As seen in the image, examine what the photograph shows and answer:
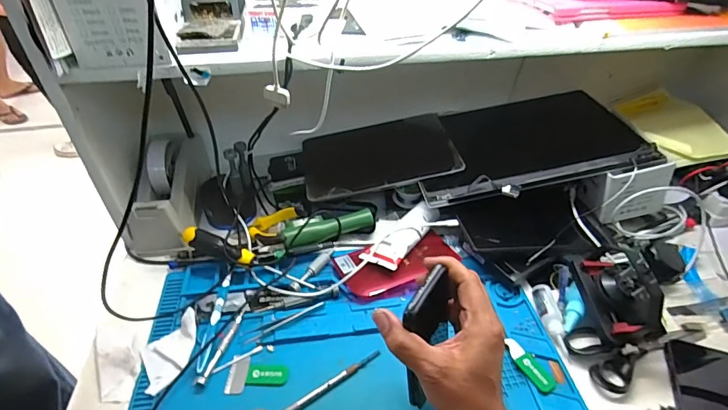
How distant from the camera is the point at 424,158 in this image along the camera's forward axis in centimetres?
67.2

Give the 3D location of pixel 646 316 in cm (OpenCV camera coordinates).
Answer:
(32.1, 12.6, 47.2)

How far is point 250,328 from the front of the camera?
0.51 m

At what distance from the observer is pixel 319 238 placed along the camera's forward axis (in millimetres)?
595

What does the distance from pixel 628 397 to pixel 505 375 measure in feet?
0.43

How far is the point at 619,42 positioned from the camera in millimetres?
526

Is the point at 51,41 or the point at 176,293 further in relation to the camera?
the point at 176,293

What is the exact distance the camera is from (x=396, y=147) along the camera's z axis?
712 millimetres

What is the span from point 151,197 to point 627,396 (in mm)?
663

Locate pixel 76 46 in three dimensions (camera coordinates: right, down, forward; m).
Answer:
(-0.301, -0.166, 0.434)

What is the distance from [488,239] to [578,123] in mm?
292

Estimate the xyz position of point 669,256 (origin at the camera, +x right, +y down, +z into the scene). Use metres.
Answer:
(0.328, 0.055, 0.446)

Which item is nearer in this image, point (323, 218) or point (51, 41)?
point (51, 41)

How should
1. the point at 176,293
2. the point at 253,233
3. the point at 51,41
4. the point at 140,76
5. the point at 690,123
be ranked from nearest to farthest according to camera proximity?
the point at 51,41 → the point at 140,76 → the point at 176,293 → the point at 253,233 → the point at 690,123

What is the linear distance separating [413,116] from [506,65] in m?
0.18

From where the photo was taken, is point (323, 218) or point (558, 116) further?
point (558, 116)

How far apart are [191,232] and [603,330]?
528 millimetres

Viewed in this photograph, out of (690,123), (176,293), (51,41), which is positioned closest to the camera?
(51,41)

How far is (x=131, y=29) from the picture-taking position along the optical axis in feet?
1.42

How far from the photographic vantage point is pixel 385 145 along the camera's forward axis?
72.3 centimetres

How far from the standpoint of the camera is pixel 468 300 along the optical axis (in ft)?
1.21

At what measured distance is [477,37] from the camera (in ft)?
1.73

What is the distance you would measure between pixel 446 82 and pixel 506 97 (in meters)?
0.12
